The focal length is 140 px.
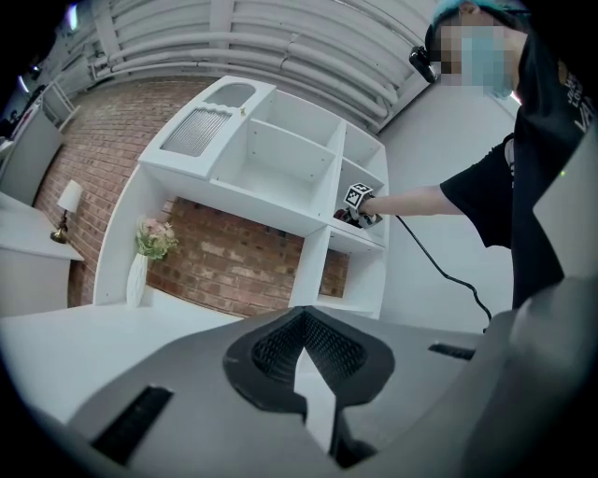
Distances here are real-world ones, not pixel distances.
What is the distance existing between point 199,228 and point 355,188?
2.345 ft

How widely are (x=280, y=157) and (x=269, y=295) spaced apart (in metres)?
0.678

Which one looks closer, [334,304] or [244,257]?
[334,304]

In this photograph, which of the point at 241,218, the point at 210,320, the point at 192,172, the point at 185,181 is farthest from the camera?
the point at 241,218

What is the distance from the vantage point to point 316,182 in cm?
71.4

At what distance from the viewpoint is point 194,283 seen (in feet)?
1.809

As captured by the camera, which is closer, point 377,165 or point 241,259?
point 241,259

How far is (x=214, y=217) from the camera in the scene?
63.4 centimetres

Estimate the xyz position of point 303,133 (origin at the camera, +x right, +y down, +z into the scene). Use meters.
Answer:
(0.013, -0.653, 0.762)

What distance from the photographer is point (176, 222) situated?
1.857 ft

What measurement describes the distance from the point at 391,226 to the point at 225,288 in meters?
1.112

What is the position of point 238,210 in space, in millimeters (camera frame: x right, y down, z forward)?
(-258, -112, 551)

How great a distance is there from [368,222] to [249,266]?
0.558 m

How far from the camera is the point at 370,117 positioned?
1.020m

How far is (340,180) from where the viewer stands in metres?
0.687

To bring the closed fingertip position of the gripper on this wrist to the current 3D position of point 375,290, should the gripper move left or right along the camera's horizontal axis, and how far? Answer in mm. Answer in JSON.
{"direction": "right", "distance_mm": 291}

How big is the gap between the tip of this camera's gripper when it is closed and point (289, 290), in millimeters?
619

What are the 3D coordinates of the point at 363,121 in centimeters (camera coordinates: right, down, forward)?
(69.7, -130.9, 125.2)

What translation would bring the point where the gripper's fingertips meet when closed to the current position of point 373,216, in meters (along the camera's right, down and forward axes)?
(0.255, -0.132, 0.369)

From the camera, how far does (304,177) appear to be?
74.2 centimetres

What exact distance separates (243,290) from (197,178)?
1.667ft

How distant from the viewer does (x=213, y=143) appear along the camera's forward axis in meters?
0.366

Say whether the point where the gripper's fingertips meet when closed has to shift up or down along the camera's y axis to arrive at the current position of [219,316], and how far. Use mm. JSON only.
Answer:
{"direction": "down", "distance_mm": 278}

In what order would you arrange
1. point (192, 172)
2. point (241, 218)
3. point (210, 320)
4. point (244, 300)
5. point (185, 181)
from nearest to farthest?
point (192, 172), point (185, 181), point (210, 320), point (244, 300), point (241, 218)

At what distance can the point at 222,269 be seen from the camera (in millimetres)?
607

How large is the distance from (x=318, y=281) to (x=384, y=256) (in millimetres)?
315
